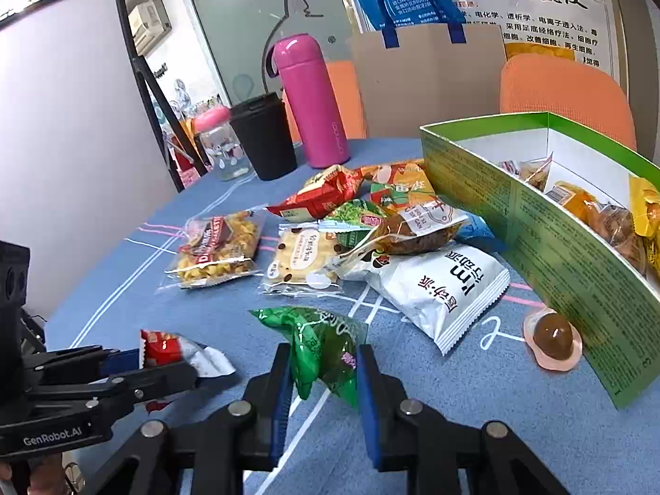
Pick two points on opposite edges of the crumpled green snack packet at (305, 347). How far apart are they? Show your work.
True span ~ 3.9 cm
Edge pixels: (299, 396), (310, 307)
Span in the image = sqrt((310 - 299)**2 + (396 - 307)**2) = 90 px
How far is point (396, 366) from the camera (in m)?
0.157
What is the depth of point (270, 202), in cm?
36.0
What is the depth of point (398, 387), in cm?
9.2
